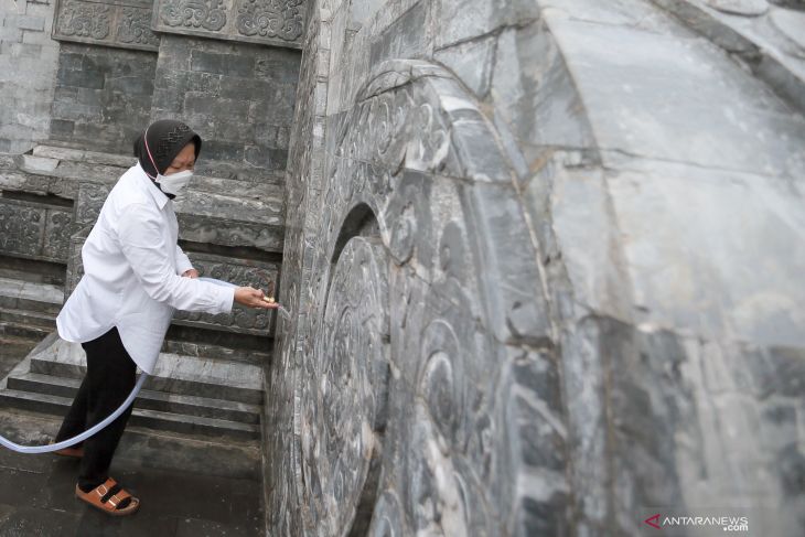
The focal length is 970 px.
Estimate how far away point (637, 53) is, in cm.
197.3
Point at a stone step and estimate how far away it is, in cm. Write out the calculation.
Pixel: (143, 399)
Endpoints: (7, 379), (258, 415)
Size in pixels = sqrt((258 - 7)^2 + (415 - 379)^2) = 254 px
True size: about 114.3 cm
Depth = focal length * true size / size in pixels = 970 * 114.3 / 254 = 436.5 cm
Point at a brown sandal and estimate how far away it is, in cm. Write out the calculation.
Pixel: (109, 498)
Endpoints: (75, 490), (139, 506)
Size in pixels = sqrt((139 - 75)^2 + (506 - 490)^2) = 66 px
True size: about 25.4 cm
Depth = focal length * true size / size in pixels = 970 * 25.4 / 66 = 373.3 cm
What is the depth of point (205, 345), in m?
4.62
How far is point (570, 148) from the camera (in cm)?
189.0
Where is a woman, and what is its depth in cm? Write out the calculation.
Pixel: (132, 299)
Endpoints: (86, 501), (172, 120)
Size in pixels = sqrt((172 - 86)^2 + (501 - 120)^2) = 391 px
True size: about 142.3 cm
Depth = focal length * true size / size in pixels = 970 * 142.3 / 391 = 353.0 cm
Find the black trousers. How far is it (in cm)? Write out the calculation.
Pixel: (100, 405)
Endpoints: (86, 491), (114, 328)
Size in pixels = sqrt((114 - 86)^2 + (491 - 328)^2) = 165 px
True size: about 62.9 cm
Depth = focal length * true size / size in pixels = 970 * 62.9 / 165 = 369.8 cm
